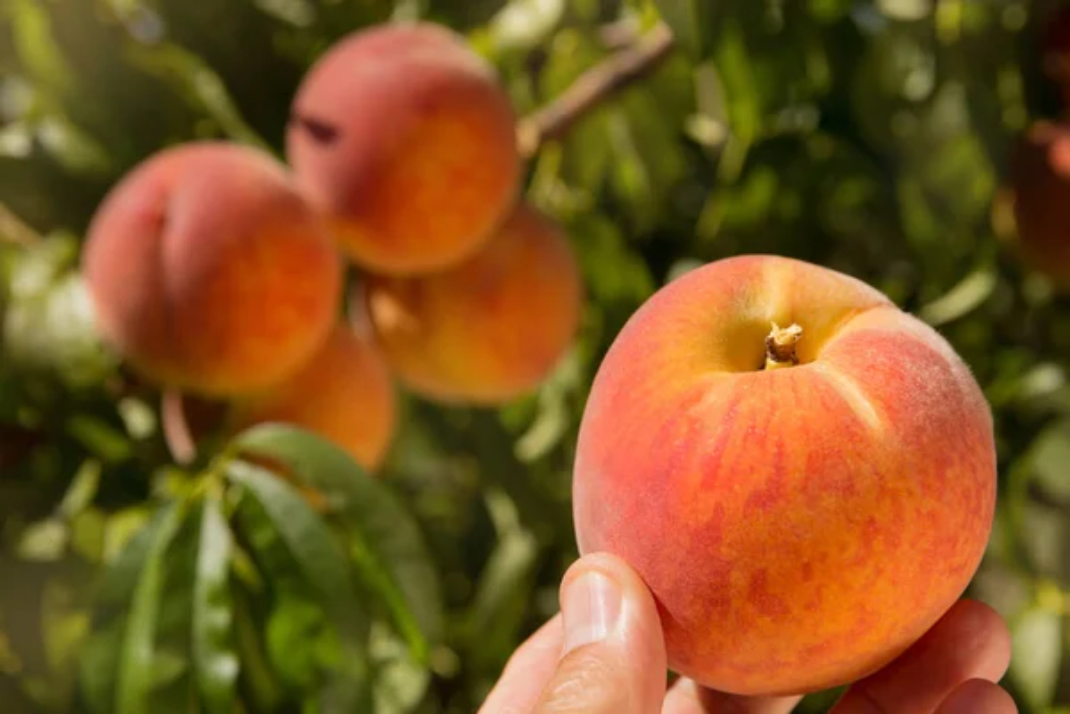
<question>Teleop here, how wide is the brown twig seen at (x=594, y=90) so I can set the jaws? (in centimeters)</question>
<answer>1.0</answer>
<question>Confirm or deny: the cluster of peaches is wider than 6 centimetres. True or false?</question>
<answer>True.</answer>
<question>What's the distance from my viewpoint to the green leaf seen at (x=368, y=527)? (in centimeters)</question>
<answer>41.9</answer>
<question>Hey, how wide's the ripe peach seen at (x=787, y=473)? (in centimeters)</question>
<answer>7.9</answer>
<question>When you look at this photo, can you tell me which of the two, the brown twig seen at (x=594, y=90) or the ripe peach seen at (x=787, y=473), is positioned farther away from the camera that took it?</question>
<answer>brown twig</answer>
